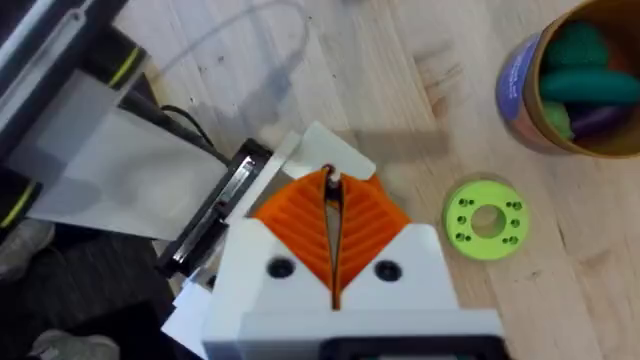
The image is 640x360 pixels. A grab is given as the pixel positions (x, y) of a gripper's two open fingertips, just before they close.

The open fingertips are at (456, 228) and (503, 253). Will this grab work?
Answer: No

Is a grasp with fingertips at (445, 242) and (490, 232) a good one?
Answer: No

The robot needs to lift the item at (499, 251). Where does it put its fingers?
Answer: [[455, 258], [483, 215]]

